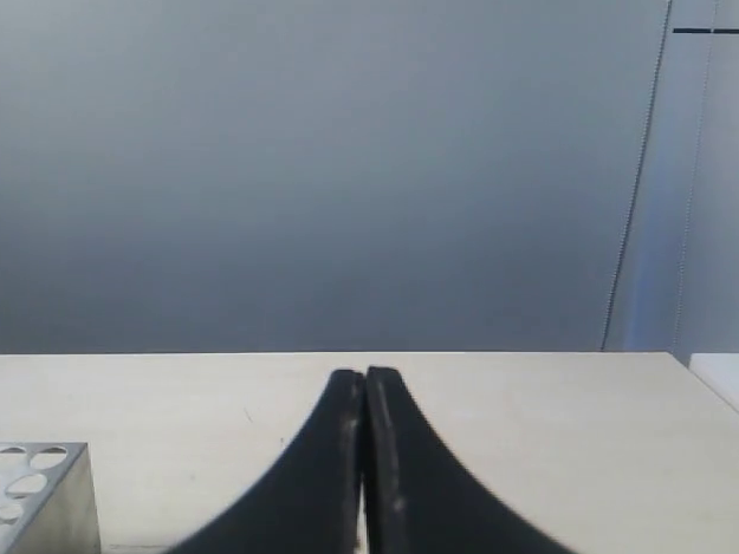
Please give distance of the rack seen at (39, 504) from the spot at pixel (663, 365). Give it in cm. roughly 62.2 centimetres
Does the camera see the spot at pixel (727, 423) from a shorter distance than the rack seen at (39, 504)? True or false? false
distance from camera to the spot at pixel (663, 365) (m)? roughly 0.675 metres
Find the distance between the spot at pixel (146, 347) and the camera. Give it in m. roughly 0.961 metres
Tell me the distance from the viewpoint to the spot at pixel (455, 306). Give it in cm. roughly 96.9 centimetres
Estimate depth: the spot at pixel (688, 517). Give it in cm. roughly 44.9 centimetres
